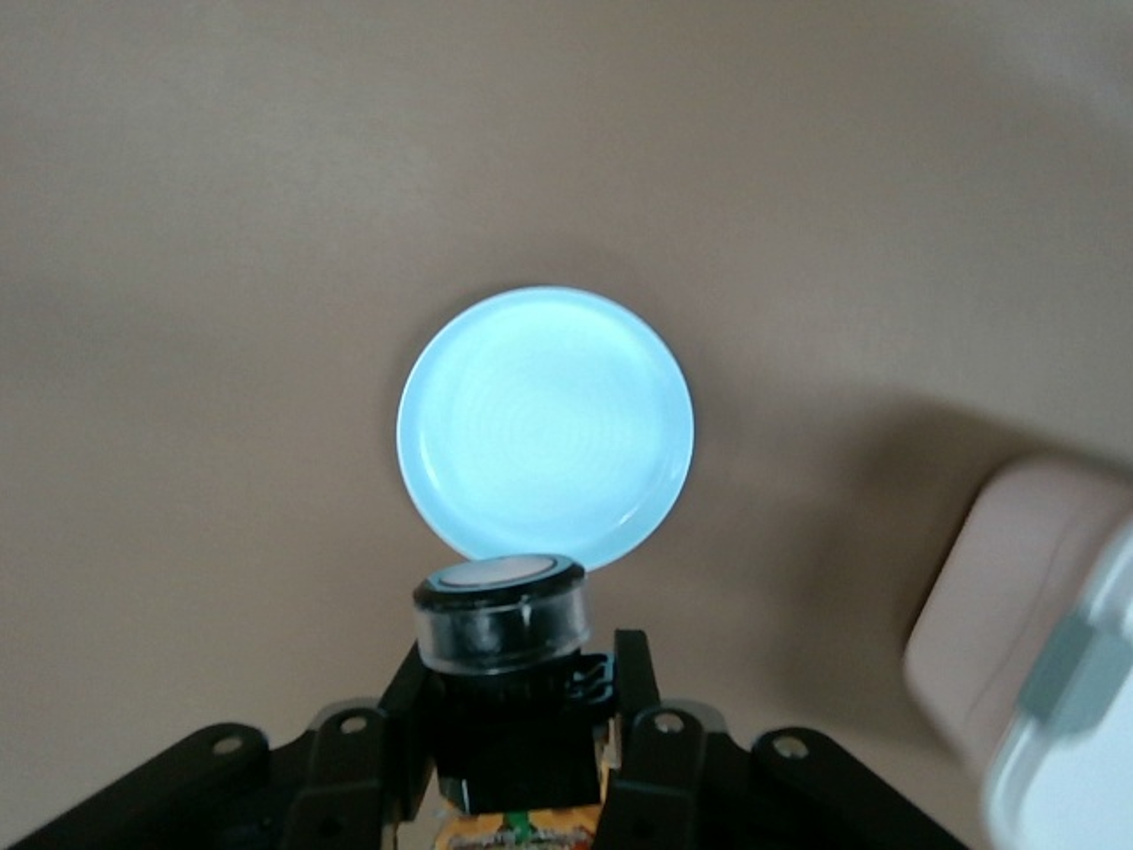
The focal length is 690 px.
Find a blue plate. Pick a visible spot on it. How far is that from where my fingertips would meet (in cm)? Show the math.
Where the fingertips would meet: pixel (529, 692), depth ≈ 16.4 cm
Blue plate: pixel (544, 417), depth ≈ 44.4 cm
Ahead = object depth − fingertip depth = 44.4 − 16.4 = 28.0 cm
Right of the fingertips ≈ -0.8 cm
Down from the fingertips ≈ -7.2 cm
Distance = √(ahead² + right² + down²) = √(28.0² + (-0.8)² + (-7.2)²) = 28.9 cm
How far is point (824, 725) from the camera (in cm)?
51.8
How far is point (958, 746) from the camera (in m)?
0.422
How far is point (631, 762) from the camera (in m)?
0.104
